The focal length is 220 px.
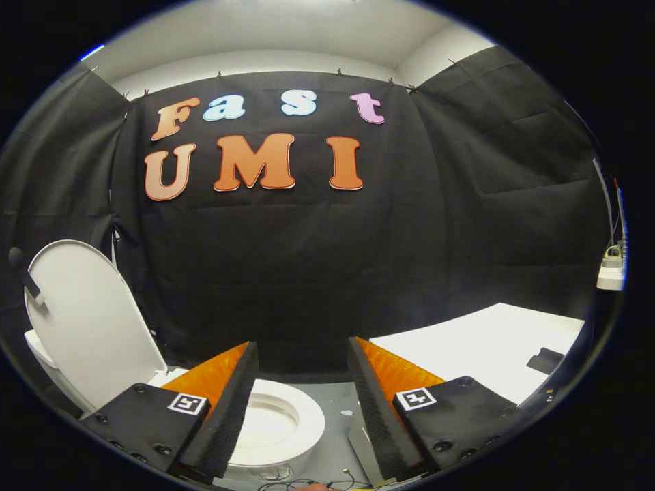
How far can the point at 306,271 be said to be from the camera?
42.36 inches

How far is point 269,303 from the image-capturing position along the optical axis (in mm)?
1078

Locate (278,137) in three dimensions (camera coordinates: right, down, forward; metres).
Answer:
(-0.235, -0.645, 0.989)

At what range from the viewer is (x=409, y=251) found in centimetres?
110.6

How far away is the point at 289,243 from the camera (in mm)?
1053

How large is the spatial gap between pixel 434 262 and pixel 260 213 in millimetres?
961

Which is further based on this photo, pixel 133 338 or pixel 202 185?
pixel 202 185

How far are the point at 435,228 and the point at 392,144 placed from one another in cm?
57.2

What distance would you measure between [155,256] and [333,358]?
1263mm

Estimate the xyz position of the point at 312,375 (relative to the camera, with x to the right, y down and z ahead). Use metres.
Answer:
(-0.070, 0.934, 1.148)

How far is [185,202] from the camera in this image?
96.8cm

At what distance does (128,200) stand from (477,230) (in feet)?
6.479

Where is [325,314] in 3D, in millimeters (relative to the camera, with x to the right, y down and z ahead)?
(-3, 414, 1112)

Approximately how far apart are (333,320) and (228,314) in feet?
1.920

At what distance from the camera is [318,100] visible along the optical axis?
99.5cm

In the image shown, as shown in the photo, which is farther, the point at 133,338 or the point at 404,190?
the point at 404,190

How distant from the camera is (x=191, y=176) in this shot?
0.950m

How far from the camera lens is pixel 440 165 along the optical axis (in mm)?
1012

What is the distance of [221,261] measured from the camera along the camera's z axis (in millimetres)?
1031

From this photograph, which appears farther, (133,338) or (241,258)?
(241,258)

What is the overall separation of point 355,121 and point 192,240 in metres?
1.167
